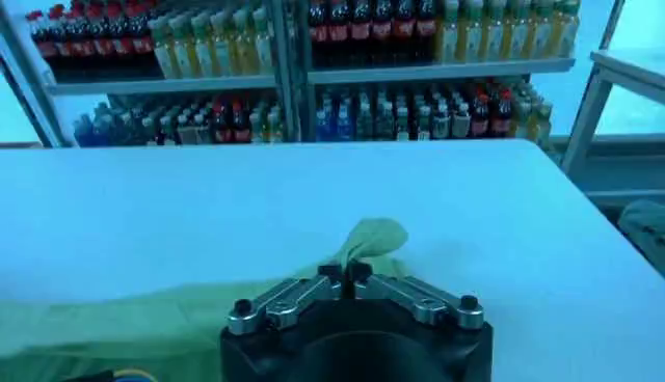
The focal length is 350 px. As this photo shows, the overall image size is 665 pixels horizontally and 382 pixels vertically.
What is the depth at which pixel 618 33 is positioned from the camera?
1750mm

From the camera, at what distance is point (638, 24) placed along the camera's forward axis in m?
1.725

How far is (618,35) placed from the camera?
1.756 metres

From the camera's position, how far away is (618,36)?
5.762 ft
